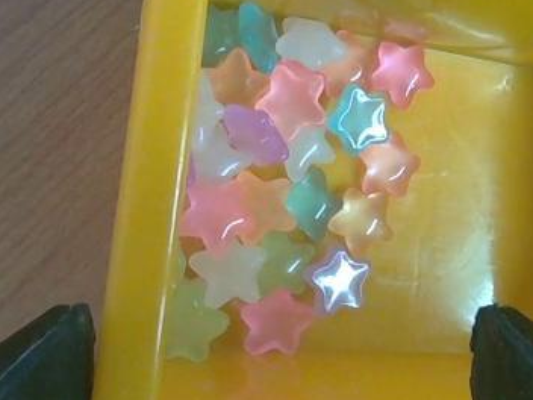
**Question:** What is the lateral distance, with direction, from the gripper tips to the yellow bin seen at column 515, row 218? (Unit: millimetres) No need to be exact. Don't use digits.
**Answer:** Right: seventy-nine millimetres

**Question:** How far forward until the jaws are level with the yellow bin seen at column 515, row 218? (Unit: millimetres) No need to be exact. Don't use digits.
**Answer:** One hundred one millimetres

